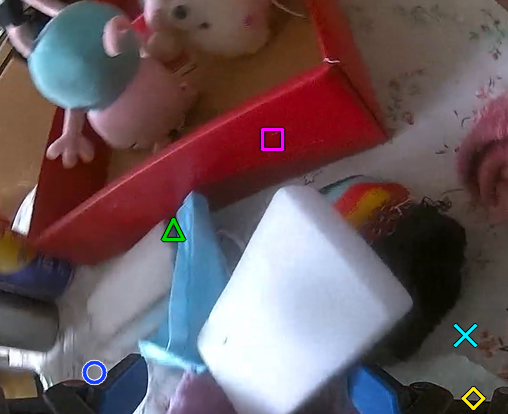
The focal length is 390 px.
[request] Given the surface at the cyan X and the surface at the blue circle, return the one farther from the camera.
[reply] The surface at the blue circle
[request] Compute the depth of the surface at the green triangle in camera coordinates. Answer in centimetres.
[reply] 26.1 centimetres
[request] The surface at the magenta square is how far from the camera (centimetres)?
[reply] 19.9 centimetres
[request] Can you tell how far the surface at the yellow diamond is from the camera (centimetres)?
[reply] 13.7 centimetres
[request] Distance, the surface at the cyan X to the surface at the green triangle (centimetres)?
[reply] 18.9 centimetres
